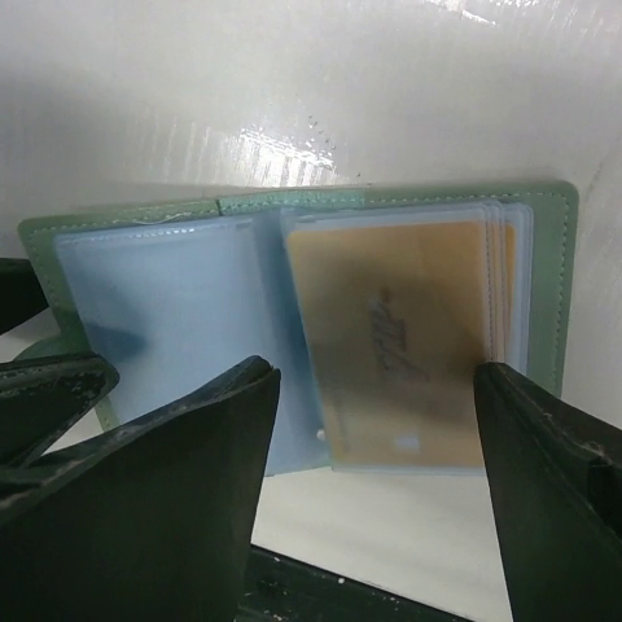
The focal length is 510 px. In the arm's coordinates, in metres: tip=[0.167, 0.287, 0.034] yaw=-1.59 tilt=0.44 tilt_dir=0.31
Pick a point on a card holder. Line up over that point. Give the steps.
Card holder: pixel (197, 292)
Where the gripper would land: (376, 362)
Error right in the picture ≈ -0.056 m
Error up in the picture ≈ 0.018 m
Picture right, in the arm's axes = (cos(yaw), sin(yaw)) = (cos(-1.59), sin(-1.59)) = (-0.019, -1.000)
Picture up, in the arm's axes = (-sin(yaw), cos(yaw)) = (1.000, -0.019)
Move = error right × picture right + error up × picture up = -0.056 × (-0.019, -1.000) + 0.018 × (1.000, -0.019) = (0.019, 0.056) m
Target = tip + move = (0.167, 0.287) + (0.019, 0.056) = (0.186, 0.343) m
Distance to move = √(0.019² + 0.056²) = 0.059 m
Already lined up (within 0.02 m)? 0.059 ≥ 0.02, so no
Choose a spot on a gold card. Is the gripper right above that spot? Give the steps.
Gold card: pixel (393, 297)
Where the gripper would land: (376, 362)
Error right in the picture ≈ 0.005 m
Error up in the picture ≈ 0.022 m
Picture right, in the arm's axes = (cos(yaw), sin(yaw)) = (cos(-1.59), sin(-1.59)) = (-0.019, -1.000)
Picture up, in the arm's axes = (-sin(yaw), cos(yaw)) = (1.000, -0.019)
Move = error right × picture right + error up × picture up = 0.005 × (-0.019, -1.000) + 0.022 × (1.000, -0.019) = (0.022, -0.005) m
Target = tip + move = (0.167, 0.287) + (0.022, -0.005) = (0.189, 0.282) m
Distance to move = √(0.022² + (-0.005)²) = 0.023 m
Lined up (within 0.02 m)? 0.023 ≥ 0.02, so no
